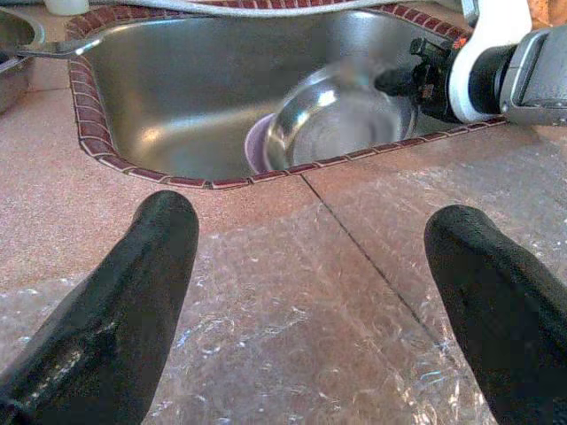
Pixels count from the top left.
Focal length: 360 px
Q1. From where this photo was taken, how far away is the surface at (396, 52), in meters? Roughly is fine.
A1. Approximately 0.48 m.

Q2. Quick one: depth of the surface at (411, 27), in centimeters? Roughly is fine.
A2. Maybe 46 cm.

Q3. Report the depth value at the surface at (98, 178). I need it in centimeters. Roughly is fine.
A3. Roughly 17 cm from the viewpoint.

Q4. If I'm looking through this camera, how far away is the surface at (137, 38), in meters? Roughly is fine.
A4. 0.38 m or so.

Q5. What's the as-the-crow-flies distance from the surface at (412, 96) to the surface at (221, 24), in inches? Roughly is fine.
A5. Estimated: 10 in.

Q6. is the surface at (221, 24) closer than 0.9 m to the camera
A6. Yep.

